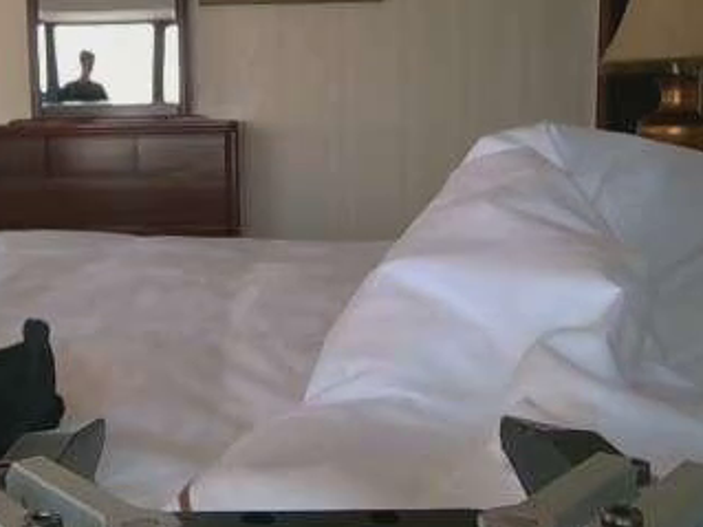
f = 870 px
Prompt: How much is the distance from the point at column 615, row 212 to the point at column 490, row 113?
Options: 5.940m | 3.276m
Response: 3.276m

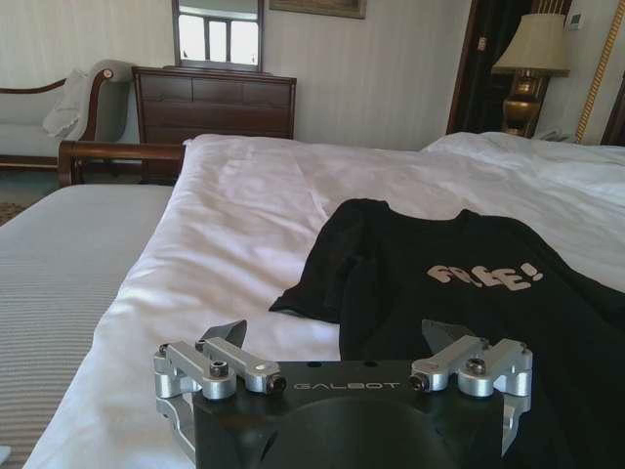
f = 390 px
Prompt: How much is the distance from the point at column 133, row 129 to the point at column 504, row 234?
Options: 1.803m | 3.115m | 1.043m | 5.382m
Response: 3.115m

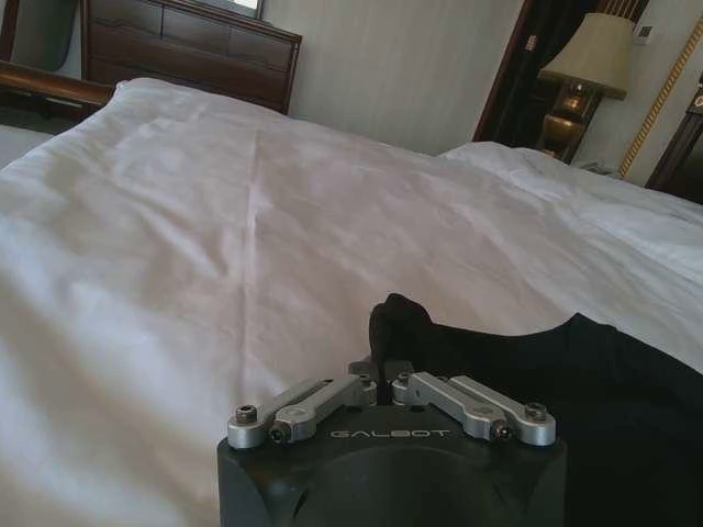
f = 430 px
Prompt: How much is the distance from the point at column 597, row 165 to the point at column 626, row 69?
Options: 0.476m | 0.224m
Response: 0.476m

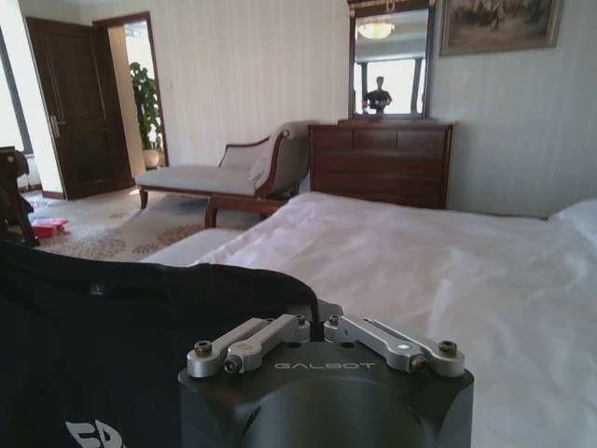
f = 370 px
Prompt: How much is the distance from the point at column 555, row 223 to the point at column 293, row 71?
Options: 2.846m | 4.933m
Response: 2.846m

